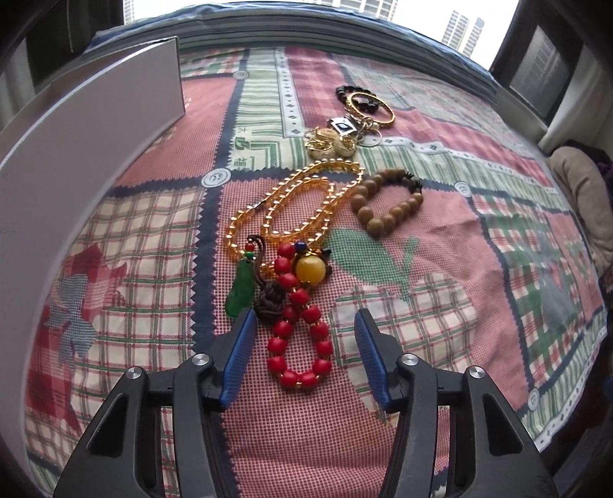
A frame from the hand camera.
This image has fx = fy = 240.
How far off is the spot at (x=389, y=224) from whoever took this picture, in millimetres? About 161 millimetres.
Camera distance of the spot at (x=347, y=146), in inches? It's about 8.0 inches away.
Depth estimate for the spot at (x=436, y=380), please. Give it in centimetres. The depth is 6.1 centimetres.
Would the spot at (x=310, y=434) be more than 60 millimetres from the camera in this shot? yes
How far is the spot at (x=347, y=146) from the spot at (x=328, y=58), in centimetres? ~33.9 centimetres
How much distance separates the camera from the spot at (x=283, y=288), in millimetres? Roughly 124 millimetres.
